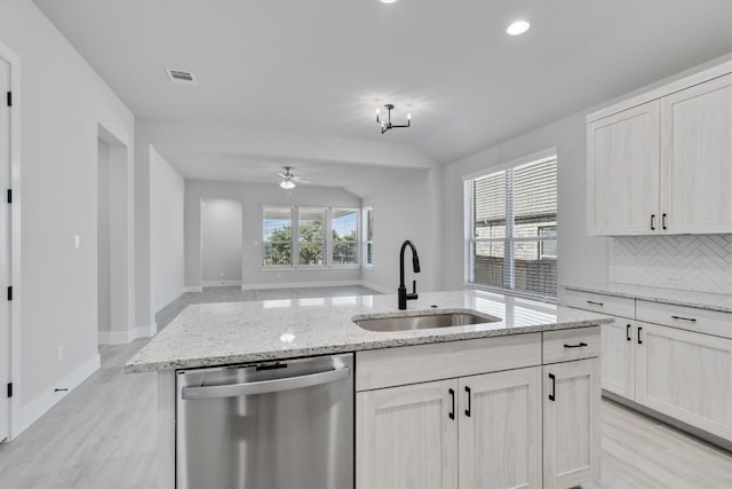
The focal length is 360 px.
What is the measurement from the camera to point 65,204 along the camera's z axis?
9.73ft

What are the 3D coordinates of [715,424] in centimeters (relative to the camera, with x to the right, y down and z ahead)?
(203, 104, 211)

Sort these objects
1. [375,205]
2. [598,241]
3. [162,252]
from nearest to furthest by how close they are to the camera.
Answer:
1. [598,241]
2. [162,252]
3. [375,205]

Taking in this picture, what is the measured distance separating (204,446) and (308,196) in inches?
346

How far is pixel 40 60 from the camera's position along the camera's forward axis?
2.63m

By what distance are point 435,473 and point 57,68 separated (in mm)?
3820

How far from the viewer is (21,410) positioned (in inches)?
92.7

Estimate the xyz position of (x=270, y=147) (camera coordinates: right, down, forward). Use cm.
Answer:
(-139, -142, 530)

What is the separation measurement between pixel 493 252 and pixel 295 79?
3.44m

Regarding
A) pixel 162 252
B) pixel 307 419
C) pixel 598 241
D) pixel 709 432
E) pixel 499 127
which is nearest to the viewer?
pixel 307 419

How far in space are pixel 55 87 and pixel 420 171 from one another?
512 centimetres

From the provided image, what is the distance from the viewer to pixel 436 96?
412 centimetres

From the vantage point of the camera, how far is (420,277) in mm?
6914

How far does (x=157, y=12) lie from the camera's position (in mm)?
2619

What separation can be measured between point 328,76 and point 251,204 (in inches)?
242

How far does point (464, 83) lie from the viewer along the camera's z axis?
377 centimetres

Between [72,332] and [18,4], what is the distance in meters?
2.43

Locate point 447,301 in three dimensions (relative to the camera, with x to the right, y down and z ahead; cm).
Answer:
(49, 34, 216)

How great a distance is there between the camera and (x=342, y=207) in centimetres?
1002

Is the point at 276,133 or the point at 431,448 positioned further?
the point at 276,133

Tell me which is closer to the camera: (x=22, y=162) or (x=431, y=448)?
(x=431, y=448)

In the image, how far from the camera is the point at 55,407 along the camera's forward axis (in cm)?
272

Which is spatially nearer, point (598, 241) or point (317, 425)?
point (317, 425)
